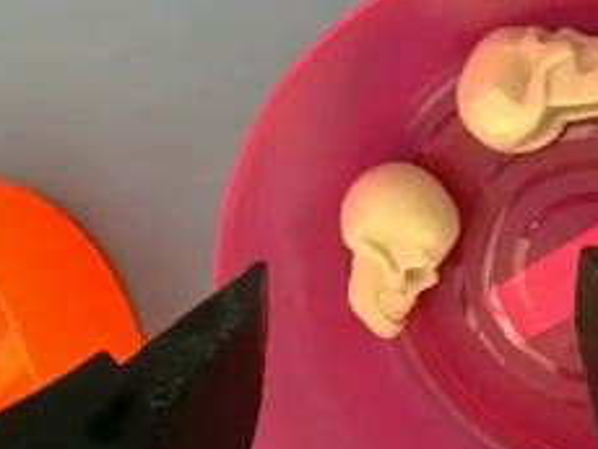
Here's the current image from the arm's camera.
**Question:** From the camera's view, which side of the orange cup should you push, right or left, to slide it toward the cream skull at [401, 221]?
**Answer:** left

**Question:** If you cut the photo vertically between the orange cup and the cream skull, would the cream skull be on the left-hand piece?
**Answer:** no

